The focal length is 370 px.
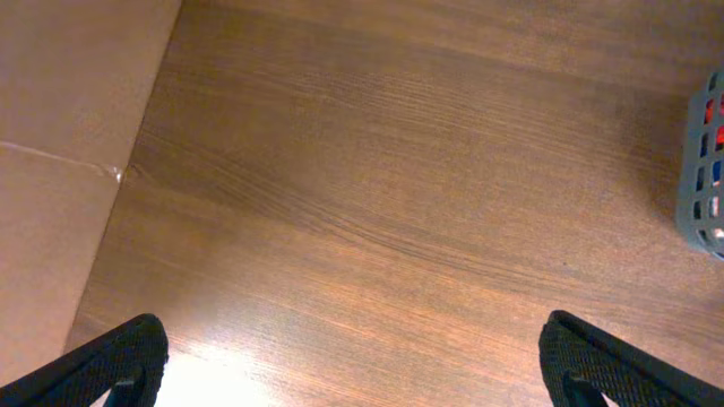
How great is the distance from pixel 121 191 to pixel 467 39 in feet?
1.698

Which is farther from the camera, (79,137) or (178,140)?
(178,140)

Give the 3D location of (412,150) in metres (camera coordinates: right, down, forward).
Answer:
(0.062, -0.068, 0.464)

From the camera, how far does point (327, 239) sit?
0.466 meters

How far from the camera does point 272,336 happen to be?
0.461 meters

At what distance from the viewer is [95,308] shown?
0.500 meters

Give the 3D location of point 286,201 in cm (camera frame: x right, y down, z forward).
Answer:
(-9.9, -0.4, 48.0)

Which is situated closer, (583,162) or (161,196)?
(583,162)

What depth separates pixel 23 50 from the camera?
14.72 inches

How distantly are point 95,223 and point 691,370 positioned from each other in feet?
2.456

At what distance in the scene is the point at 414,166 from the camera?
1.514 ft

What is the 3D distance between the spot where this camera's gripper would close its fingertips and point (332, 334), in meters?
0.379

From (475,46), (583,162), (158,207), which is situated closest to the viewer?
(583,162)

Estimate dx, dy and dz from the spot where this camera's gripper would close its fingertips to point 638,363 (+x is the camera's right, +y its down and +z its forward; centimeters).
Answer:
(5.2, -0.4, -2.7)

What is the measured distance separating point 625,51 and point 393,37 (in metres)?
0.285

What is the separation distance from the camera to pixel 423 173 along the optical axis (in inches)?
18.07

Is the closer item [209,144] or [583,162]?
[583,162]

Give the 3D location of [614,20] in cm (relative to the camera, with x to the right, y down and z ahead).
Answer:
(31.1, -22.7, 44.8)

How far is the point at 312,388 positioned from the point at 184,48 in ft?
1.643

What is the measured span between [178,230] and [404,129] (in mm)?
331

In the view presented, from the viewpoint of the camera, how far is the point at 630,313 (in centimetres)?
40.7

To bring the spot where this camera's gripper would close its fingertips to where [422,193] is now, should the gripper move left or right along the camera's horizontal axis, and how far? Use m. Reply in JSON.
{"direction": "right", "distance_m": 0.075}

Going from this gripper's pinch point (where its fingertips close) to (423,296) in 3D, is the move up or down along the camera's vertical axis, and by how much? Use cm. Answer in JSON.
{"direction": "down", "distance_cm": 7.7}

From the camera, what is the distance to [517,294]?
0.427 meters

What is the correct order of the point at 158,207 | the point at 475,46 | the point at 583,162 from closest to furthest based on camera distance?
the point at 583,162, the point at 475,46, the point at 158,207

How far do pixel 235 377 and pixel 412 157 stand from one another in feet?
1.167

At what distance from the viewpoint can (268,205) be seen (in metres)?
0.483
